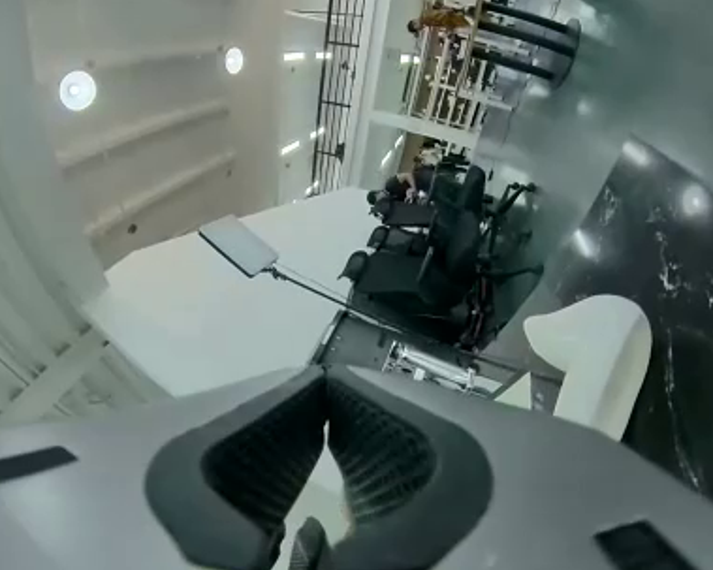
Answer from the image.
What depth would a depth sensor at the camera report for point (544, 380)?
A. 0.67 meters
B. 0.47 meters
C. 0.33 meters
C
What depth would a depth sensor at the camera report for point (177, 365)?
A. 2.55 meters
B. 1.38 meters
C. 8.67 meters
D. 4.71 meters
B
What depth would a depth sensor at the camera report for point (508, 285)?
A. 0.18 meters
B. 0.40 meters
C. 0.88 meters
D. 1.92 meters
D
